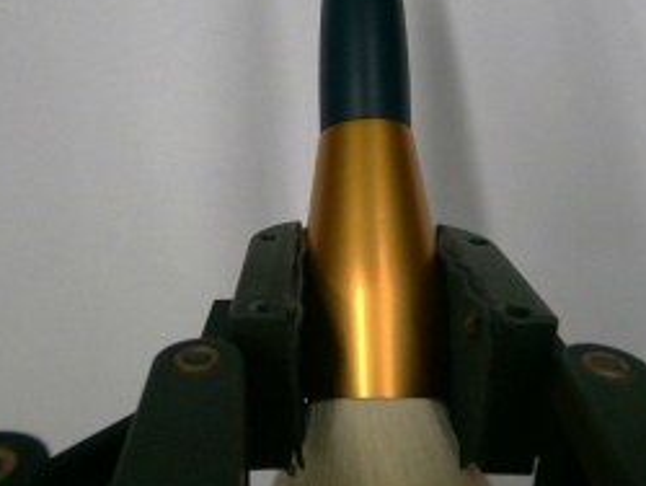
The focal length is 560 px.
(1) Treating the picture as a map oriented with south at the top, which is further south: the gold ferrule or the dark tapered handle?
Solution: the dark tapered handle
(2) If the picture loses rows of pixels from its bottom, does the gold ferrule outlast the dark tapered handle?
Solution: no
